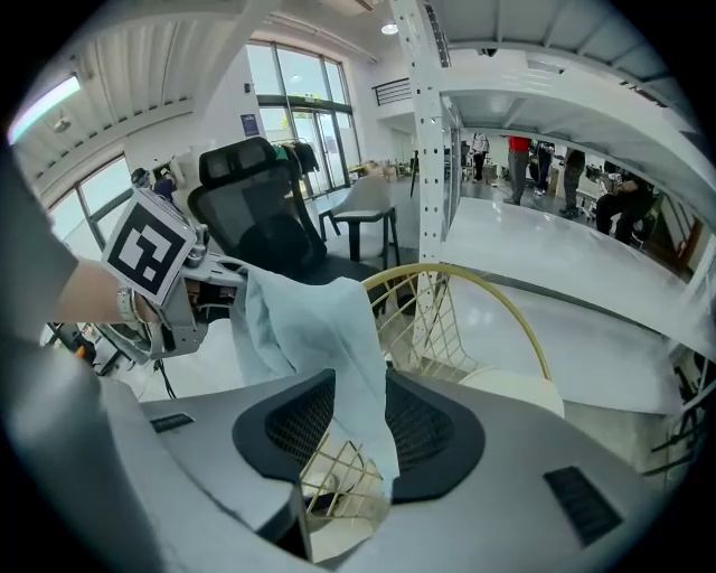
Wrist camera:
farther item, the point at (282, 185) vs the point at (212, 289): the point at (282, 185)
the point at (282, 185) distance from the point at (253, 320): 79 centimetres
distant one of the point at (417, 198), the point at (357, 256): the point at (417, 198)
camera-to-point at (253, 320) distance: 14 centimetres
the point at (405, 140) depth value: 433 centimetres
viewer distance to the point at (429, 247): 39 centimetres
